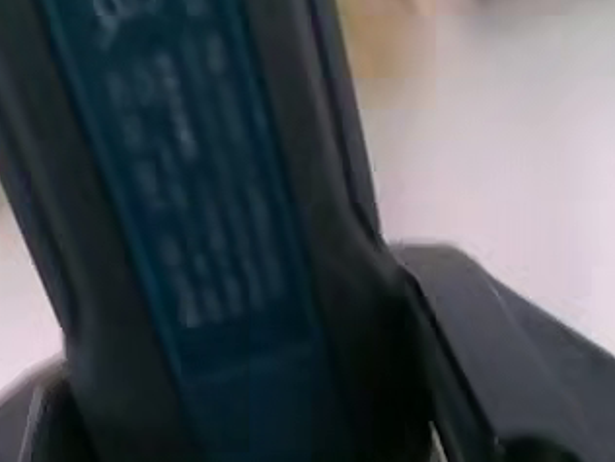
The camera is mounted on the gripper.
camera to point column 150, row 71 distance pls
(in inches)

2.3 inches

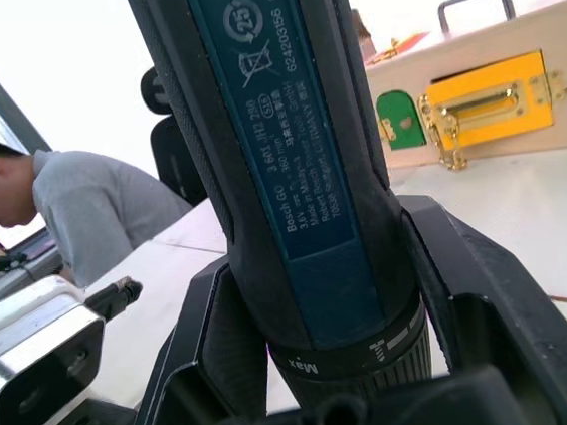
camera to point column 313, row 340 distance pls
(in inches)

2.9 inches

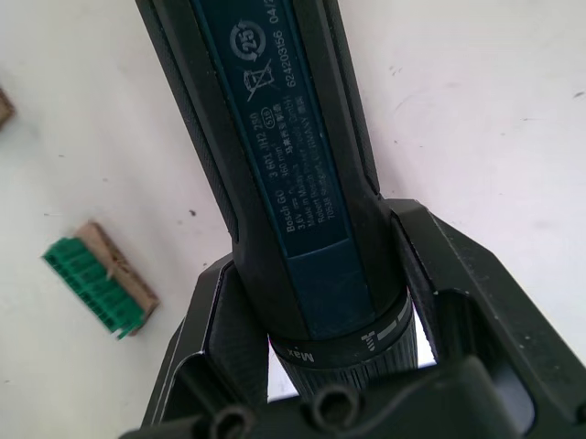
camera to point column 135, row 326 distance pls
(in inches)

5.5 inches

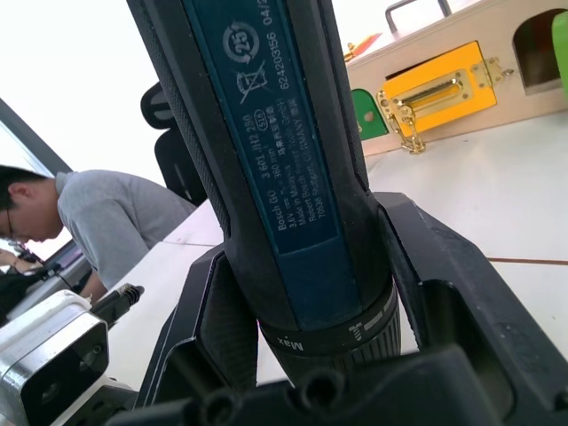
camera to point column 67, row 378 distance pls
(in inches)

5.5 inches

